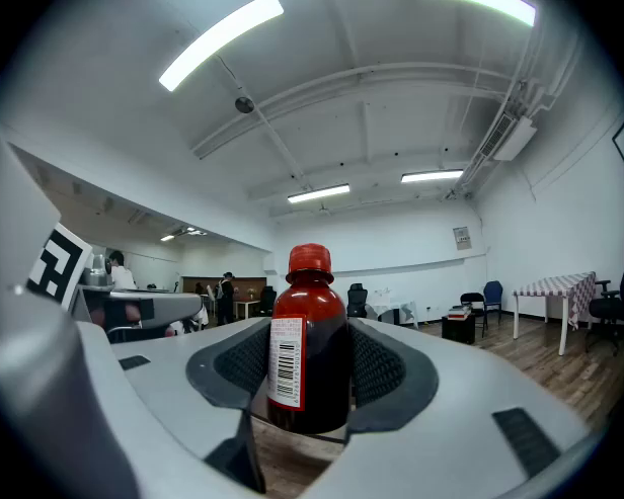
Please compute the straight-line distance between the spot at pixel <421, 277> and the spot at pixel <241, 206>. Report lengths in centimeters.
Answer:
approximately 482 centimeters
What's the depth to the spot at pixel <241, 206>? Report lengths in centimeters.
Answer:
approximately 344 centimeters
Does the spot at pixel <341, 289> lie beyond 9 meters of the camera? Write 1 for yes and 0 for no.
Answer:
0
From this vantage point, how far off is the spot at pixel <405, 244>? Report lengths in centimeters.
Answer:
approximately 363 centimeters
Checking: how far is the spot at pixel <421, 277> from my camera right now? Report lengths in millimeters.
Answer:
approximately 3394 millimeters
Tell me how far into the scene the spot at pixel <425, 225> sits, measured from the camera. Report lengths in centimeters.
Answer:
approximately 351 centimeters
